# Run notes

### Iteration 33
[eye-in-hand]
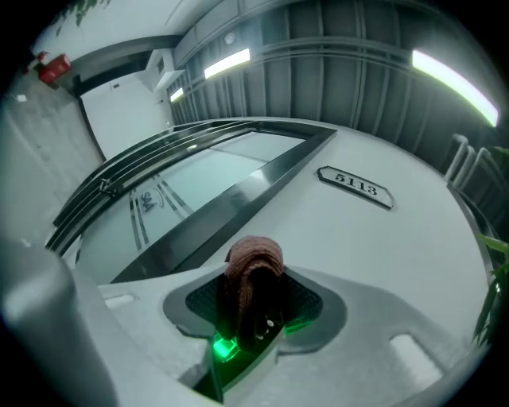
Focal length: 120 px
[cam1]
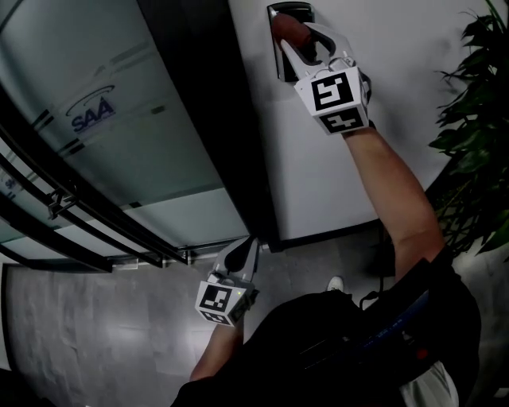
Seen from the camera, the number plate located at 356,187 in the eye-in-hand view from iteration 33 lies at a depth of 11.7 inches.
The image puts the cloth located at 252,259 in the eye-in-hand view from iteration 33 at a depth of 3.5 inches.

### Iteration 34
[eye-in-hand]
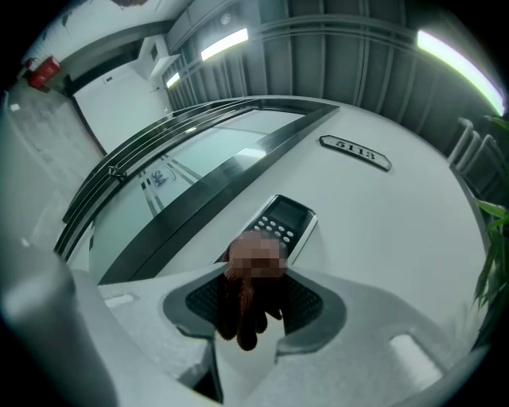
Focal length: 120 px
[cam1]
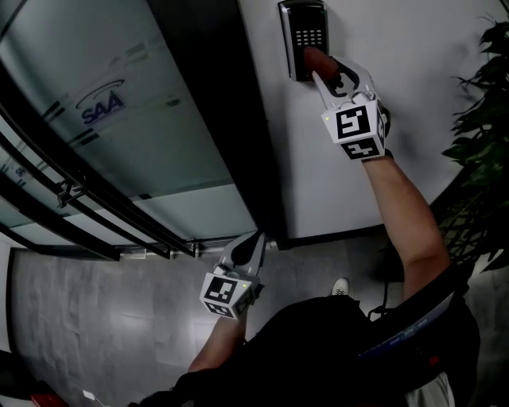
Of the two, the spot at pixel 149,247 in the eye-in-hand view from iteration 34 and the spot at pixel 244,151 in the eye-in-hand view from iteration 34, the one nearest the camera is the spot at pixel 149,247 in the eye-in-hand view from iteration 34.
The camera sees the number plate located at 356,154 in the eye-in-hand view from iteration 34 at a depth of 11.8 inches.
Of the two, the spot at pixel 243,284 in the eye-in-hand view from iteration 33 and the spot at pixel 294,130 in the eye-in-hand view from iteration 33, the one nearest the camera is the spot at pixel 243,284 in the eye-in-hand view from iteration 33.
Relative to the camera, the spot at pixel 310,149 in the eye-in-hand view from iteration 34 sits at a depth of 13.7 inches.
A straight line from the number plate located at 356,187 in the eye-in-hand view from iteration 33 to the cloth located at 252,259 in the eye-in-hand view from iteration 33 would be 15.0 inches long.
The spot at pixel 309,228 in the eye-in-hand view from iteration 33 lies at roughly 9.0 inches from the camera.
